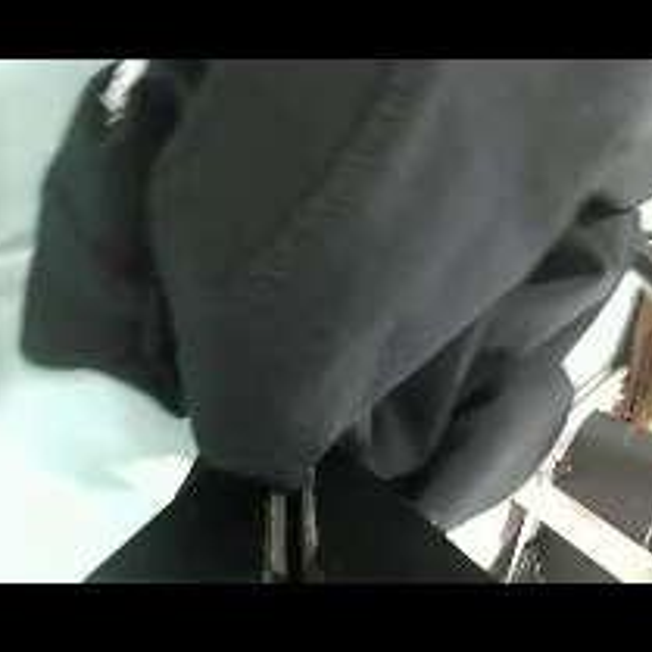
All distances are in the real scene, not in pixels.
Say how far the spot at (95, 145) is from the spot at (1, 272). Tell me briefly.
Around 3.3cm, point to point.
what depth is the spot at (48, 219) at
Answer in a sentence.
That's 15.6cm.
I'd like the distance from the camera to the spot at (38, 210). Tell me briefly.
Maybe 15.5cm.
